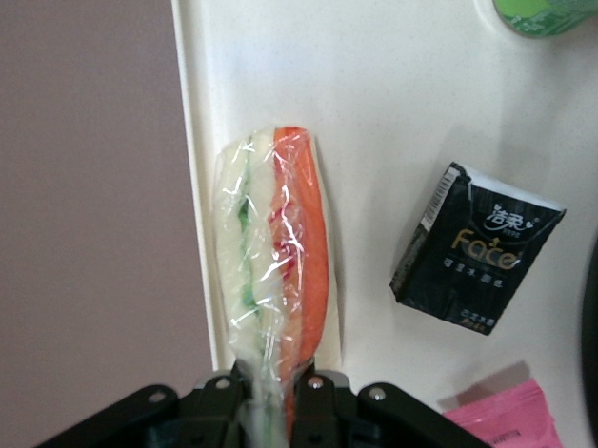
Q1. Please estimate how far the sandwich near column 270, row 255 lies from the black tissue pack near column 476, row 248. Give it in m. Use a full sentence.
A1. Measured point to point, the sandwich near column 270, row 255 and the black tissue pack near column 476, row 248 are 0.095 m apart.

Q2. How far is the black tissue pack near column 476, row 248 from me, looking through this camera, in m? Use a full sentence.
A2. From where the picture was taken, the black tissue pack near column 476, row 248 is about 0.167 m away.

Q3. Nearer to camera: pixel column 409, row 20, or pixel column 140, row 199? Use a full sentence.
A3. Out of pixel column 409, row 20 and pixel column 140, row 199, closest to the camera is pixel column 409, row 20.

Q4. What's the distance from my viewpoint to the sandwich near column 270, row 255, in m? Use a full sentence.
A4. The estimated depth of the sandwich near column 270, row 255 from the camera is 0.149 m.

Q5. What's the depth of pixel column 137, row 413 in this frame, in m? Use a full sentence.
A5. The z-distance from the camera to pixel column 137, row 413 is 0.096 m.

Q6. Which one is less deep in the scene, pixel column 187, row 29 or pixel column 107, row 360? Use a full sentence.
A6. Weighing pixel column 187, row 29 against pixel column 107, row 360 for camera distance, the nearer is pixel column 187, row 29.

